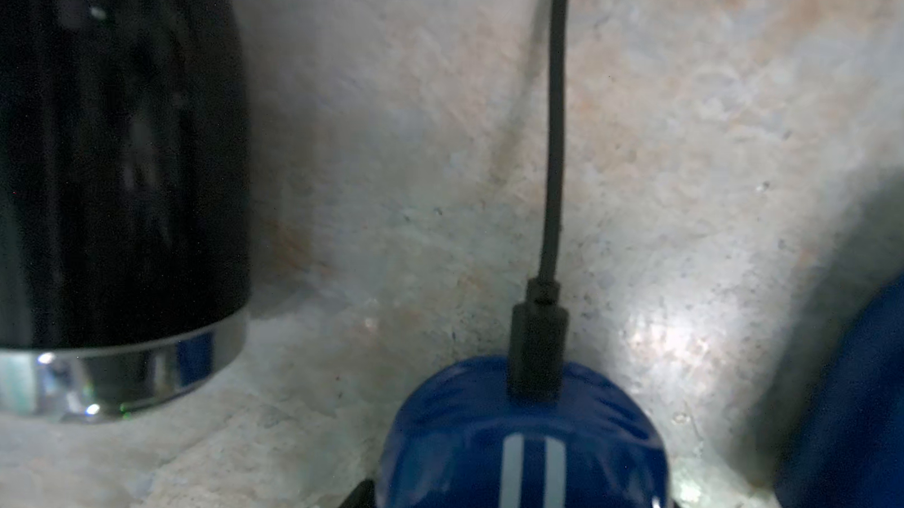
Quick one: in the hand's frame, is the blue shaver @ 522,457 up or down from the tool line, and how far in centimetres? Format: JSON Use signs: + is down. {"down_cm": -4}
